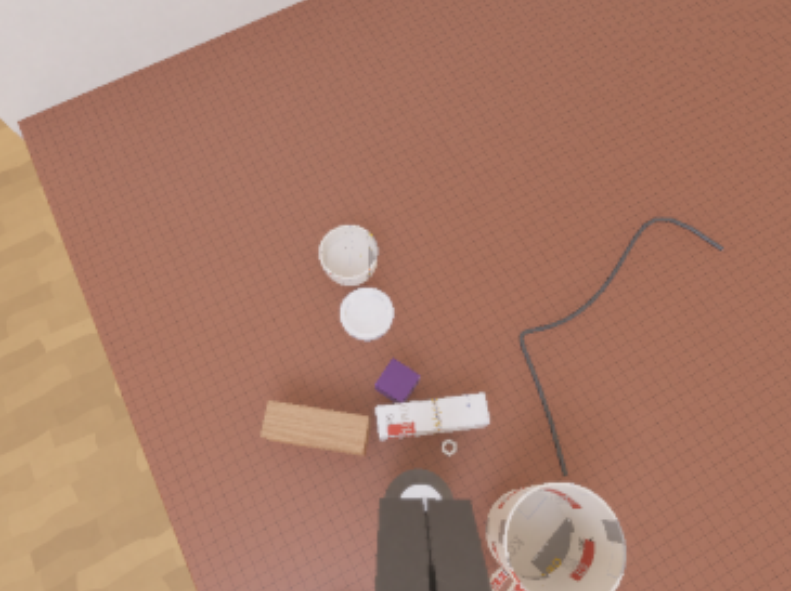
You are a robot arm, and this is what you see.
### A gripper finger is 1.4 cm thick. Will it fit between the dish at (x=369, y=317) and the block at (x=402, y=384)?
yep

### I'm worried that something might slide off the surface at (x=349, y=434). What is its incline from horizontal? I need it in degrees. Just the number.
0

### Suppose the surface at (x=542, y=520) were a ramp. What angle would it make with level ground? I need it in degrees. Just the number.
0

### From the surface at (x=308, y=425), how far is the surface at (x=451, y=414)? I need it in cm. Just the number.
12.5

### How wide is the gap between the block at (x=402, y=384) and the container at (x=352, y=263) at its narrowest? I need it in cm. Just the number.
8.8

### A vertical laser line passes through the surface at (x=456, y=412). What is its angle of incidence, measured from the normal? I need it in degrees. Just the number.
0

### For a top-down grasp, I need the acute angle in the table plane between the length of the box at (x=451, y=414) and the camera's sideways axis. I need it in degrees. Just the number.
7

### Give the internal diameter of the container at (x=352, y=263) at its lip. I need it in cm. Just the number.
5.4

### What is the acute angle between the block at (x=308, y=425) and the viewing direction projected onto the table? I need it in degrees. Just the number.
80

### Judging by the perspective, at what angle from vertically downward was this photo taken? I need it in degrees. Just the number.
20

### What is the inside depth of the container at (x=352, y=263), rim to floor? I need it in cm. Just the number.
2.3

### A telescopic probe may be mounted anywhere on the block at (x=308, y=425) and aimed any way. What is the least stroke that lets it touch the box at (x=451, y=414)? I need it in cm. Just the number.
0.7

